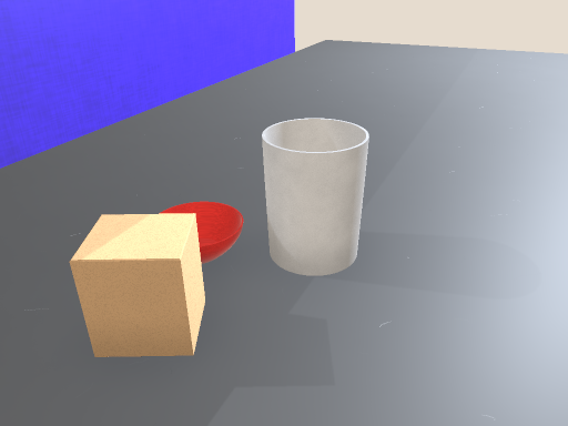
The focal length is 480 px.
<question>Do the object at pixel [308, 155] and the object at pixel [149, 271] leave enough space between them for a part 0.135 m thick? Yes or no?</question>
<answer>no</answer>
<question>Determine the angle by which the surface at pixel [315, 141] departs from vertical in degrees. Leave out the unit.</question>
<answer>2</answer>
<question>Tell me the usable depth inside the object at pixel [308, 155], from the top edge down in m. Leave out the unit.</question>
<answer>0.107</answer>
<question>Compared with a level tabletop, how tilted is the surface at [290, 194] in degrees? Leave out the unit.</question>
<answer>88</answer>
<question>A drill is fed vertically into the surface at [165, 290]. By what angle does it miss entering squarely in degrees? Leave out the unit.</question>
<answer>90</answer>
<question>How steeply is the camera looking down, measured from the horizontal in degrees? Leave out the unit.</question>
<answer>28</answer>
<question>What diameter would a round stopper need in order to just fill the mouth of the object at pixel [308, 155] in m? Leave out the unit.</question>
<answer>0.084</answer>
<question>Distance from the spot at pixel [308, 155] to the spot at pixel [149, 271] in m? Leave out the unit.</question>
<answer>0.144</answer>
